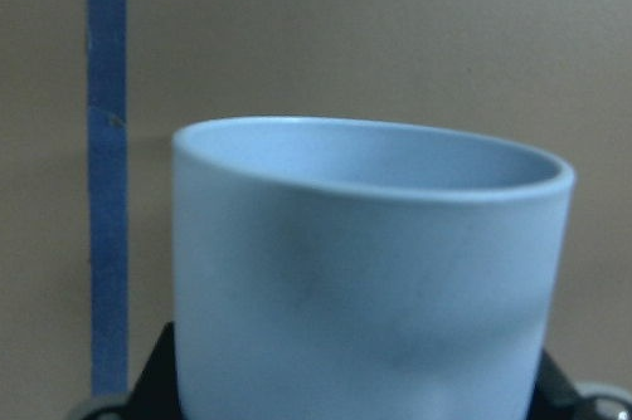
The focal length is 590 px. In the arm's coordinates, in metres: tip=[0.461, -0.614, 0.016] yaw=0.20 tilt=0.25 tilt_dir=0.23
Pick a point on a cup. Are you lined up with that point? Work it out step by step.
Cup: pixel (365, 264)
Going straight down, the gripper lands at: (317, 312)
Offset right in the image ≈ -0.010 m (measured parallel to the ground, though from here the point appears right of the landing spot)
Offset up in the image ≈ 0.039 m
Image right, in the arm's axes = (cos(yaw), sin(yaw)) = (cos(0.20), sin(0.20)) = (0.980, 0.199)
Image up, in the arm's axes = (-sin(yaw), cos(yaw)) = (-0.199, 0.980)
Move = offset right × image right + offset up × image up = -0.010 × (0.980, 0.199) + 0.039 × (-0.199, 0.980) = (-0.018, 0.036) m
New position = tip + move = (0.461, -0.614) + (-0.018, 0.036) = (0.443, -0.578) m
Length of the move = √((-0.018)² + 0.036²) = 0.040 m
Lined up (within 0.02 m)? 0.040 ≥ 0.02, so no
